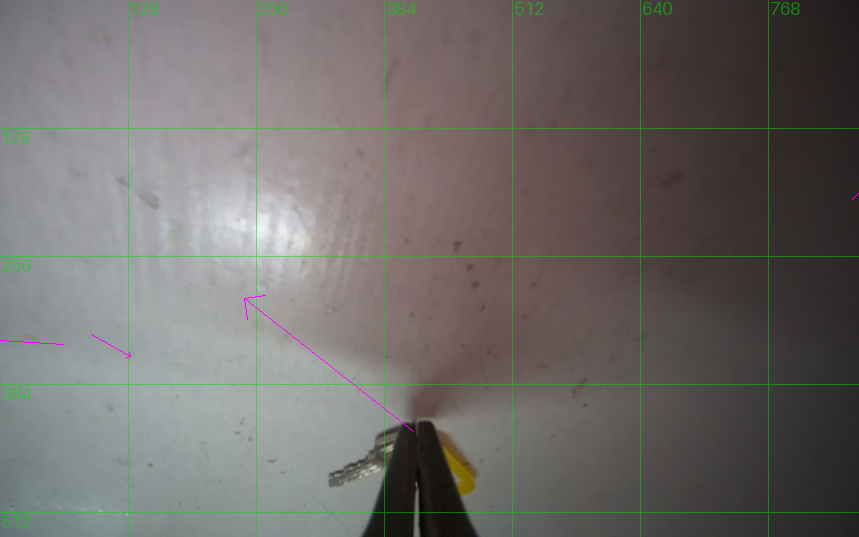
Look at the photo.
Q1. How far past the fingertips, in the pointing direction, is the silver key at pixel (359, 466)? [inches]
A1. Close to 0.5 in.

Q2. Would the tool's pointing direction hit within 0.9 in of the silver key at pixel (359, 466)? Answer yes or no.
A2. no

